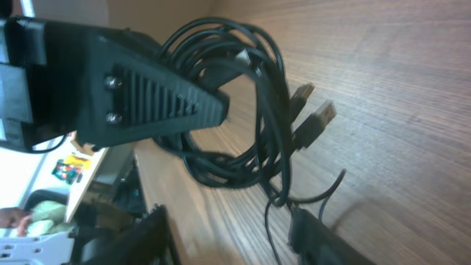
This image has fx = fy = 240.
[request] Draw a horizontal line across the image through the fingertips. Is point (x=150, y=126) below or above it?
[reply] above
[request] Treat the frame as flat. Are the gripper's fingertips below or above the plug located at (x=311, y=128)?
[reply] below
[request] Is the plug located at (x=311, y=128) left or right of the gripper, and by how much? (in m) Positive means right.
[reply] 0.046
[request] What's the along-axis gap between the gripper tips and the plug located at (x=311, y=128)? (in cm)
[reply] 5.7
